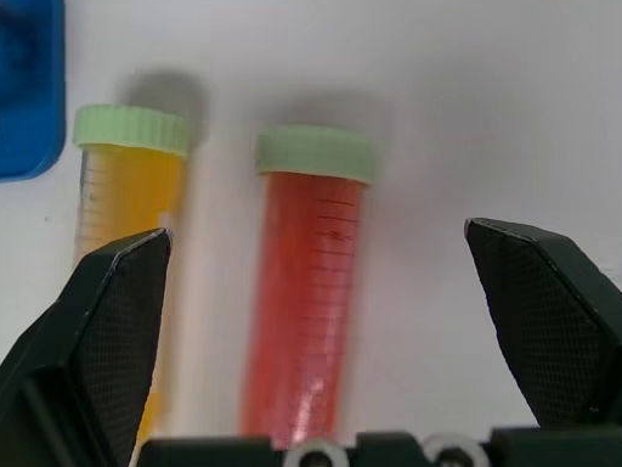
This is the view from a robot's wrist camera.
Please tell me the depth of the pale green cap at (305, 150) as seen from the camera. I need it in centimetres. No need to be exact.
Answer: Around 13 cm.
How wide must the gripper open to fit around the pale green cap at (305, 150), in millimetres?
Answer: I'd say 13 mm.
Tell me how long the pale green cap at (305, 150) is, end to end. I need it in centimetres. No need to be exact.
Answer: Roughly 3 cm.
